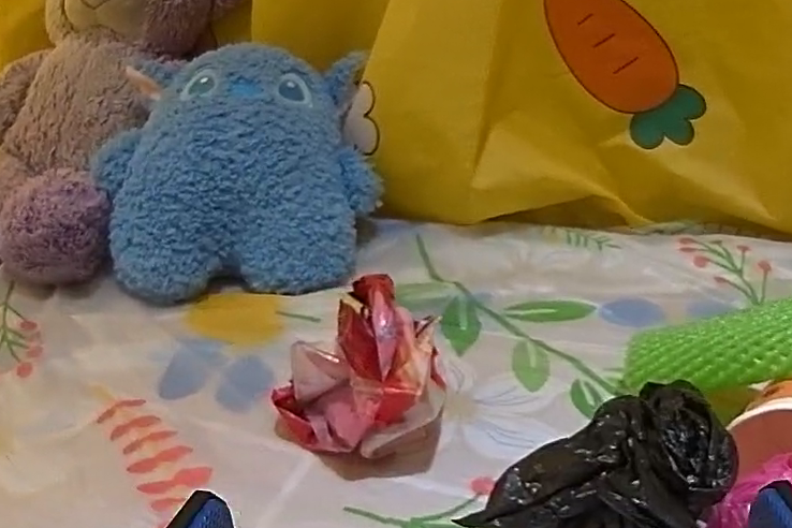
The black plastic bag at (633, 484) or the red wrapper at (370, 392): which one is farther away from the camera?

red wrapper

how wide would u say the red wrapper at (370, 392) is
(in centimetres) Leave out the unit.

5.3

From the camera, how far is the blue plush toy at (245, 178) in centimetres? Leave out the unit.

38.3

